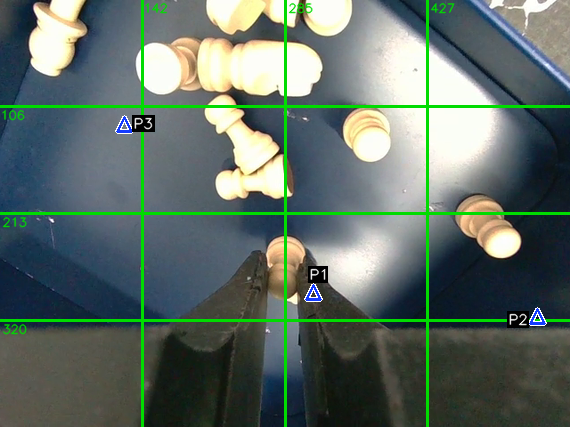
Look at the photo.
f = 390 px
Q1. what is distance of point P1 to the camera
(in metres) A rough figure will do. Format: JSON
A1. {"answer_m": 0.10}

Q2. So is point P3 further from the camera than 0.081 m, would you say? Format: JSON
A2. {"answer": true}

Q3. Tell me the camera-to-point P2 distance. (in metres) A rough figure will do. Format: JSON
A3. {"answer_m": 0.11}

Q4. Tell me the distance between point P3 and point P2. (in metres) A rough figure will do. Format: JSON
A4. {"answer_m": 0.16}

